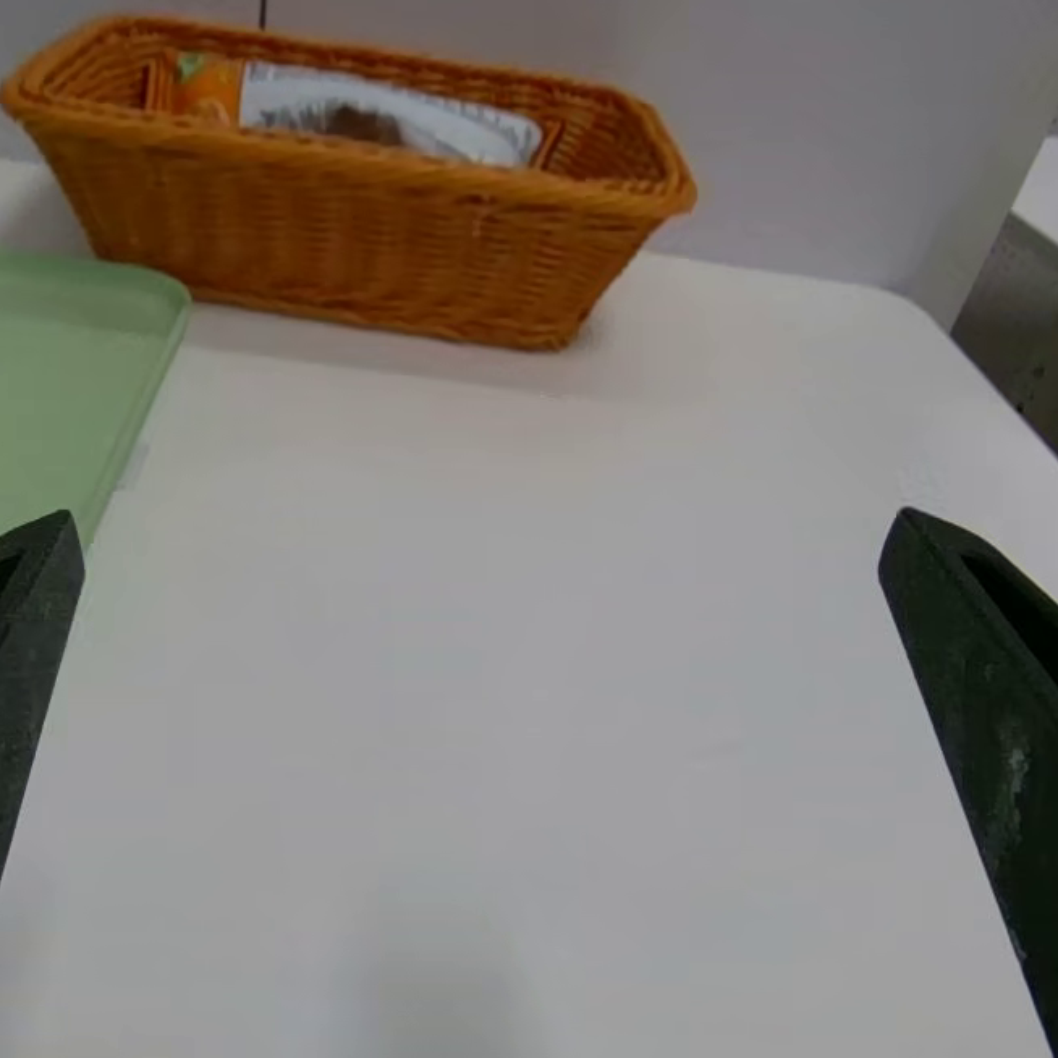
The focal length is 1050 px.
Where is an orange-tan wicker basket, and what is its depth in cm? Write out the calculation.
Position in the image: (348, 225)
Edge pixels: (9, 117), (647, 240)
Size in the image = √((647 − 9)² + (240 − 117)²) = 650 px
True size ≈ 26.2 cm
Depth = focal length × true size / size in the image = 1050 × 26.2 / 650 = 42.3 cm
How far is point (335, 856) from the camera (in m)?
0.253
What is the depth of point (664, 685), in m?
0.318
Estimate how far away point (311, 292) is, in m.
0.475
